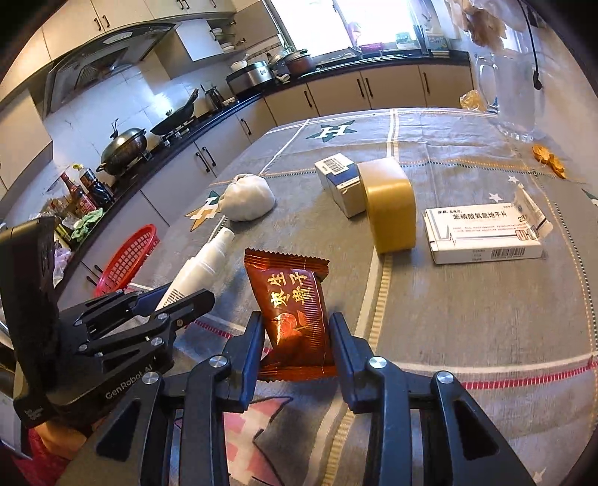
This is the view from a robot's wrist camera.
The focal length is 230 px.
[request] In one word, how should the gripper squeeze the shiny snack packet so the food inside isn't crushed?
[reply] Gently
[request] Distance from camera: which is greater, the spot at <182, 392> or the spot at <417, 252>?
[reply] the spot at <417, 252>
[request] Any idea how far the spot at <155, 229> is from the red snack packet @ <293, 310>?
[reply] 39.1 cm
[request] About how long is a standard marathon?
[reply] About 42.2 kilometres
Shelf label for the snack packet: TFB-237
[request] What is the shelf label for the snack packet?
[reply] The shelf label for the snack packet is TFB-237.
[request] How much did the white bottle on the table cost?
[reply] I can't tell the price of the bottle from the photo.
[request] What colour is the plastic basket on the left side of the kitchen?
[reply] The plastic basket is red.
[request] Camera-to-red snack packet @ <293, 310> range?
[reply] 10.8 cm
